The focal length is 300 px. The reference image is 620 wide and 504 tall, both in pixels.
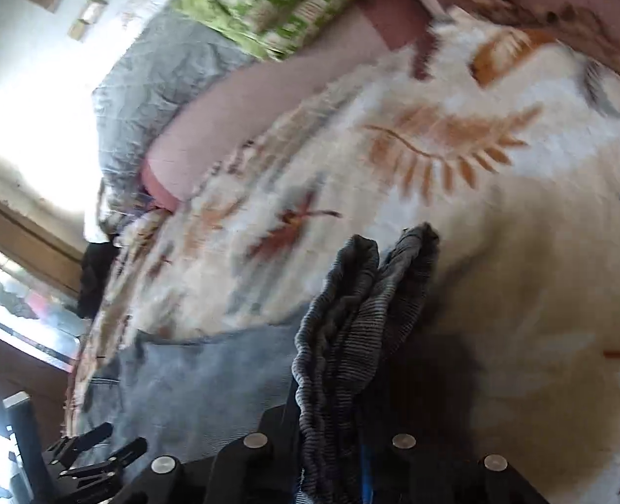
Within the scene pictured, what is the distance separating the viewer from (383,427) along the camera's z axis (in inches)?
2.73

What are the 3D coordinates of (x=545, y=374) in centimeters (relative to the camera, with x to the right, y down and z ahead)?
(10.1, 4.7, 9.2)

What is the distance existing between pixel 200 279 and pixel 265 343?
20.7cm

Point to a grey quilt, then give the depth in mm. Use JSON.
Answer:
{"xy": [162, 88], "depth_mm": 543}

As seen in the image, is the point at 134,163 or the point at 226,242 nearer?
the point at 226,242

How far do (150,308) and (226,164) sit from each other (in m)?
0.332

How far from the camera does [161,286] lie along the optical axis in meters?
0.483

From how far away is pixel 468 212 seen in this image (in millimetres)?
172

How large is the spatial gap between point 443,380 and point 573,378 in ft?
0.209

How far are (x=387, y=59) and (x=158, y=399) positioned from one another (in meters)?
0.585

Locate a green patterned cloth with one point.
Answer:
[281,0]

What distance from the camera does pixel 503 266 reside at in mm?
137

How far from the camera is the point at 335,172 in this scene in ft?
0.956

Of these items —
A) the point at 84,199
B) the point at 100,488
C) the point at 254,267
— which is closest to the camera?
the point at 100,488

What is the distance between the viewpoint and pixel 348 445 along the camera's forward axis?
0.253 feet

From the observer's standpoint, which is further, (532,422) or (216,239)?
(216,239)

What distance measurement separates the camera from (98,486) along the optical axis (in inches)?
5.91

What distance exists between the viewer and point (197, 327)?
0.322 metres

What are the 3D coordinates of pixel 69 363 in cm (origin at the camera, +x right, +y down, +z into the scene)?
(-115.1, 45.4, 101.9)
